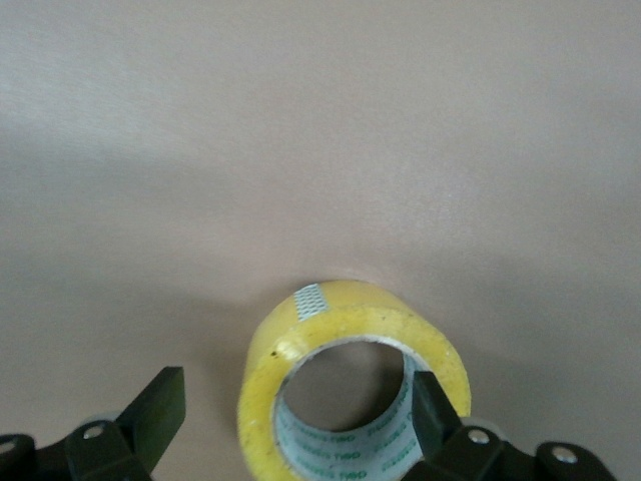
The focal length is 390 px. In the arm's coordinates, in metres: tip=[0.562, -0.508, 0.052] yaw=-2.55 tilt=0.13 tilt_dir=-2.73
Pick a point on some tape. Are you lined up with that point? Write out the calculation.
Tape: pixel (300, 347)
Spot straight below the gripper: (297, 380)
Error right in the image: about 0.002 m
Error up in the image: about 0.017 m
Image right, in the arm's axes = (cos(yaw), sin(yaw)) = (cos(-2.55), sin(-2.55)) = (-0.830, -0.558)
Image up, in the arm's axes = (-sin(yaw), cos(yaw)) = (0.558, -0.830)
Move = error right * image right + error up * image up = 0.002 * (-0.830, -0.558) + 0.017 * (0.558, -0.830) = (0.008, -0.015) m
Goal = tip + move = (0.562, -0.508) + (0.008, -0.015) = (0.570, -0.523) m
Distance to move = sqrt(0.008^2 + (-0.015)^2) = 0.017 m
Lined up (within 0.02 m)? 0.017 < 0.02, so yes
